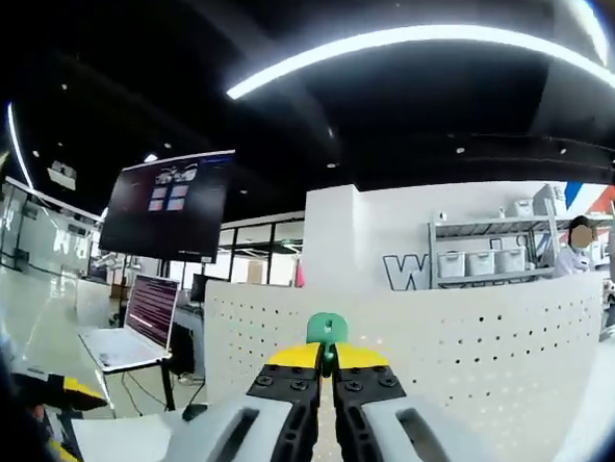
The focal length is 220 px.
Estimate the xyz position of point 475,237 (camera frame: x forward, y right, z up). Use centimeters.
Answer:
(212.7, 203.3, -6.0)

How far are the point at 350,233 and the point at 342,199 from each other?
50.7 cm

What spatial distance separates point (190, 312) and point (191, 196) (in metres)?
2.360

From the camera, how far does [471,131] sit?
1886mm

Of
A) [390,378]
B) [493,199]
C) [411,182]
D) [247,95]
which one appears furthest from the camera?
[411,182]

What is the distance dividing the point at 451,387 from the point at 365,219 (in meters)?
2.852

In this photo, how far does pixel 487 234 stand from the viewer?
79.48 inches

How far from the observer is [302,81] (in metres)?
1.820

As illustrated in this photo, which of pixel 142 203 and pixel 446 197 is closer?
pixel 142 203

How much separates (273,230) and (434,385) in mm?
4175

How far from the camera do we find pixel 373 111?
6.801 ft

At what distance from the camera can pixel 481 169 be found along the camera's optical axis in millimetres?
2131

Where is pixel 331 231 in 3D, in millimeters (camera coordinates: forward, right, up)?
(2858, 311, -7)

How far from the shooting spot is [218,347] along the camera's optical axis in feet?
1.177

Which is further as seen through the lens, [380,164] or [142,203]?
[380,164]

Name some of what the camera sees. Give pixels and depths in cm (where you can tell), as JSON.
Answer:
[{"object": "wall monitor", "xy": [170, 203], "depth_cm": 59.9}, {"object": "laptop", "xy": [133, 334]}, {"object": "mounting plate", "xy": [456, 337], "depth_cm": 19.0}, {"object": "green hook", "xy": [327, 327], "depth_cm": 12.8}]

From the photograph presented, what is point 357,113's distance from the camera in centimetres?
213.8

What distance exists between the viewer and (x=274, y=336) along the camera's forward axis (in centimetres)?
30.6
